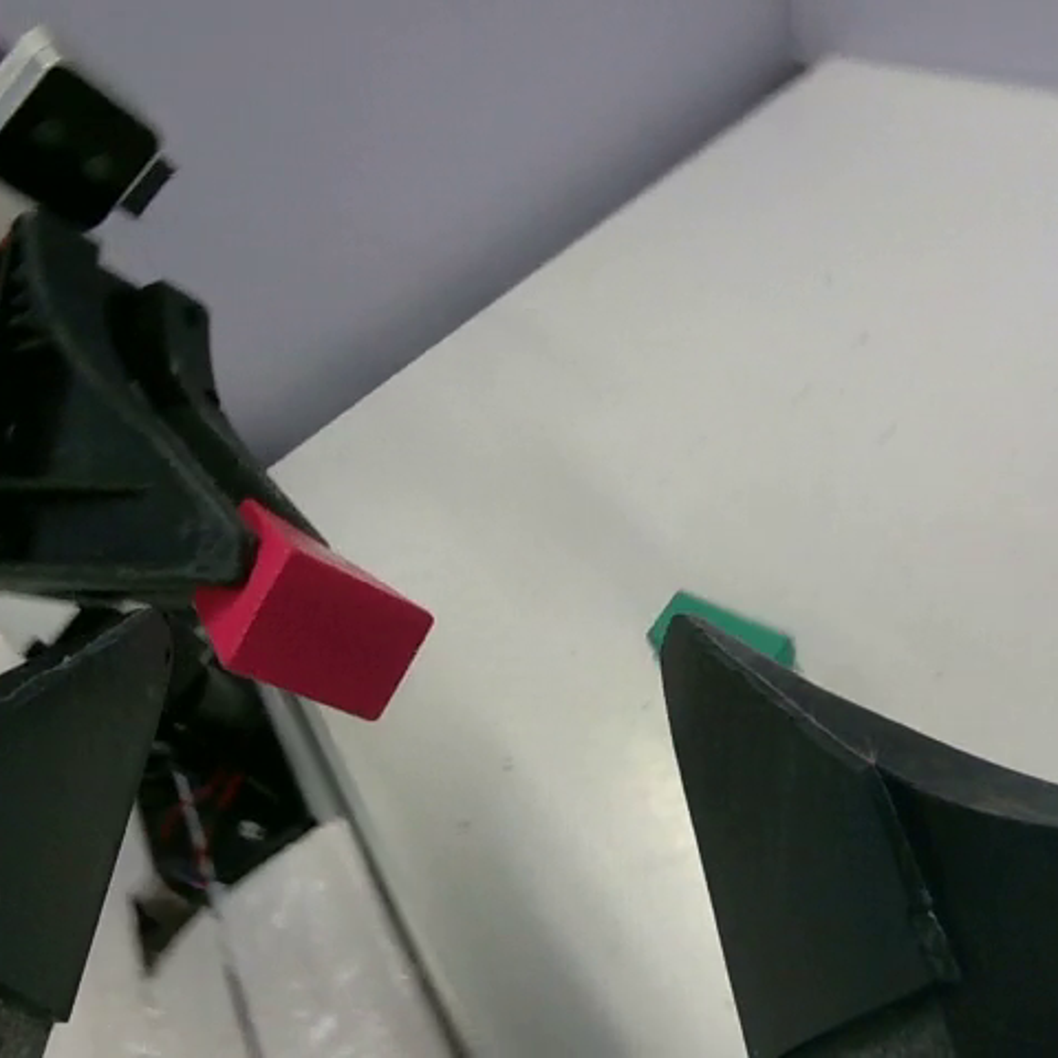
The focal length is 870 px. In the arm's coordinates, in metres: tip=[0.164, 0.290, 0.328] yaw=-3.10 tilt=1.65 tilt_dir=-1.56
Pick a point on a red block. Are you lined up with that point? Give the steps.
Red block: pixel (311, 624)
Where the gripper would land if lowered vertically: below the picture
Gap right in the picture ~ -0.036 m
Gap up in the picture ~ 0.028 m
Picture right, in the arm's axes = (cos(yaw), sin(yaw)) = (cos(-3.10), sin(-3.10)) = (-0.999, -0.042)
Picture up, in the arm's axes = (-sin(yaw), cos(yaw)) = (0.042, -0.999)
Move = gap right * picture right + gap up * picture up = -0.036 * (-0.999, -0.042) + 0.028 * (0.042, -0.999) = (0.037, -0.026) m
Goal = tip + move = (0.164, 0.290) + (0.037, -0.026) = (0.201, 0.264) m
Distance to move = sqrt(0.037**2 + (-0.026)**2) = 0.045 m
Lined up (within 0.02 m)? 0.045 >= 0.02, so no
